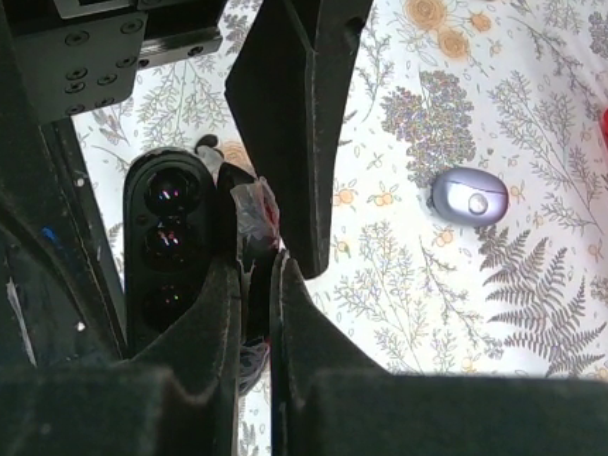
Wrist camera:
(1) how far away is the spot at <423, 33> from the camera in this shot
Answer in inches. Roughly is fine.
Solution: about 20 inches
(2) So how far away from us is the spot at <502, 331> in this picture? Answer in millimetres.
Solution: about 485 millimetres
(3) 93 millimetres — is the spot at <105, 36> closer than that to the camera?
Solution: no
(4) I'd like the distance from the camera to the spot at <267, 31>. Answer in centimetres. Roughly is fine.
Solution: about 16 centimetres
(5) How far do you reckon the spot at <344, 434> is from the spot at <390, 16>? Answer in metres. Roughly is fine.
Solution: about 0.53 metres
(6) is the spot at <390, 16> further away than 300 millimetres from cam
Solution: yes
